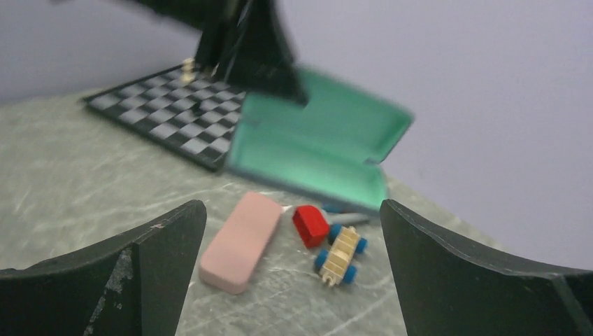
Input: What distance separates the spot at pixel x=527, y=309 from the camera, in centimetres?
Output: 5.3 cm.
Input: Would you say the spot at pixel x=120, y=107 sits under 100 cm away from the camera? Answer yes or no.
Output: Yes.
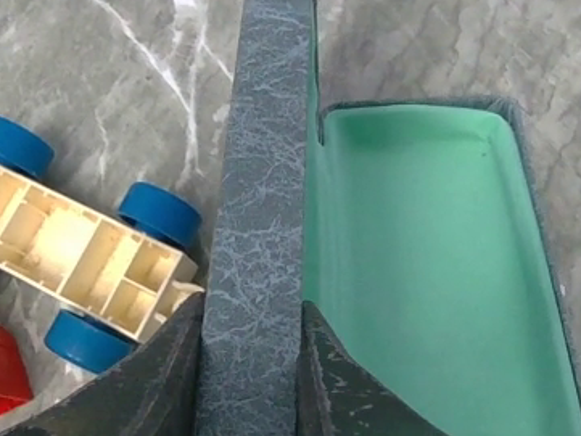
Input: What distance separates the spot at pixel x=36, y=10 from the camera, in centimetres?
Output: 29.4 cm.
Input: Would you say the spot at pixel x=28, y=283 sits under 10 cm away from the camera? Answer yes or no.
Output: No.
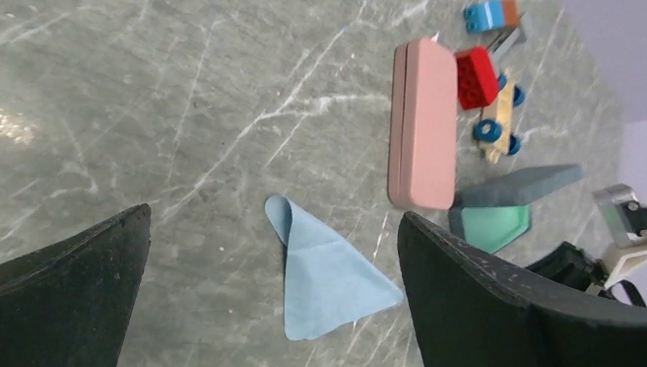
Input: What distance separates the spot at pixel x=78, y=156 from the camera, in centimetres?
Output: 23.3 cm.
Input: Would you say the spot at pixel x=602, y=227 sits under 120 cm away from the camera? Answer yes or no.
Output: Yes.
